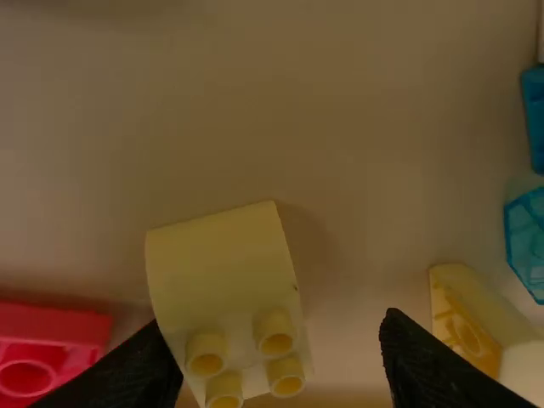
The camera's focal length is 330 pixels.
gripper lateral delta to the red block at column 51, row 344 - 0.054 m to the left.
the pale yellow sloped block at column 223, row 281 side relative to gripper (left/right) - Left.
Image up/down needed from the gripper axis for the pale yellow sloped block at column 223, row 281 - Up.
